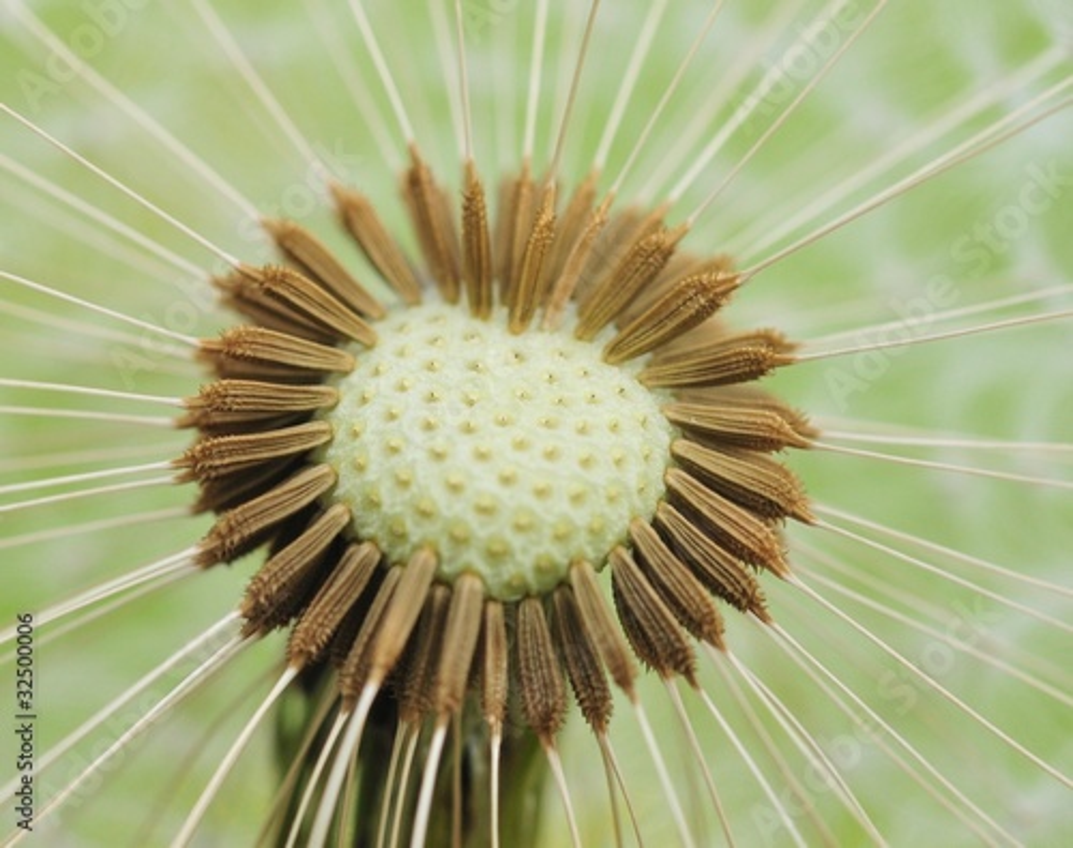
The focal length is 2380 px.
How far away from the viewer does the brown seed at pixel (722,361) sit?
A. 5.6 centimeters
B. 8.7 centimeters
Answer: A
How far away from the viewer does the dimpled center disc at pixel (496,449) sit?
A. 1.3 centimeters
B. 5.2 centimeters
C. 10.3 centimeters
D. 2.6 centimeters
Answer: B
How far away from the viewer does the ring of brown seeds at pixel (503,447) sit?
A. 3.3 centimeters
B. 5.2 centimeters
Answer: B
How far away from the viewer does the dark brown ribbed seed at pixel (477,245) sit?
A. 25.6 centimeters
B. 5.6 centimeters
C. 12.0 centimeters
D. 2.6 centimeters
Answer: B
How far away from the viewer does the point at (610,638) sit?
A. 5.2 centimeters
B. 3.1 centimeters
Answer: A
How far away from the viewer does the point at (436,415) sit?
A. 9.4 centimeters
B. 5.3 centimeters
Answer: B
